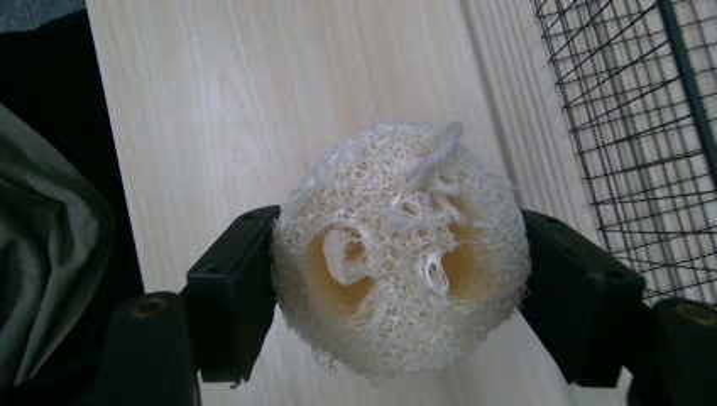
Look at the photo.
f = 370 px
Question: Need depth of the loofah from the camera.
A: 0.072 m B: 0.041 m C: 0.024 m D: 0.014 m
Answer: A

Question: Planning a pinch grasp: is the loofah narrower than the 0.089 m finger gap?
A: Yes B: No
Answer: A

